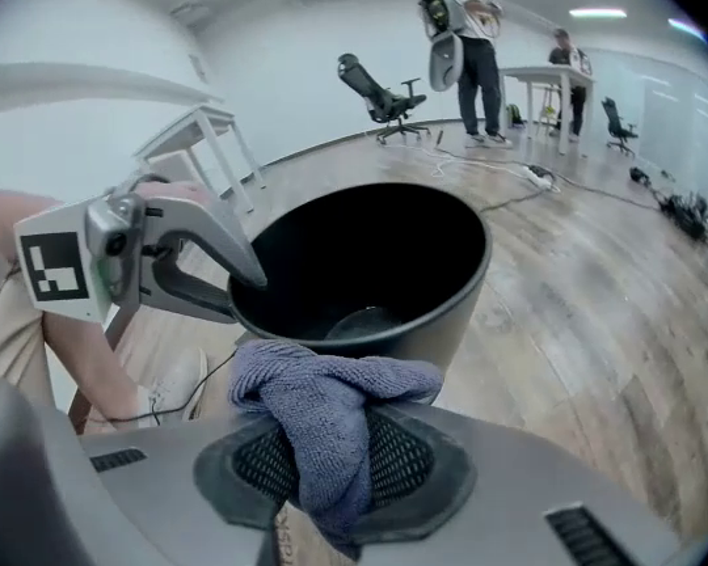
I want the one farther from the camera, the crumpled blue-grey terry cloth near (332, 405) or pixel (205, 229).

pixel (205, 229)

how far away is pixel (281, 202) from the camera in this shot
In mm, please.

1200

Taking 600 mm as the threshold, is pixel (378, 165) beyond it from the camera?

Yes.

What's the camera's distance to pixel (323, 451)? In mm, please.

65

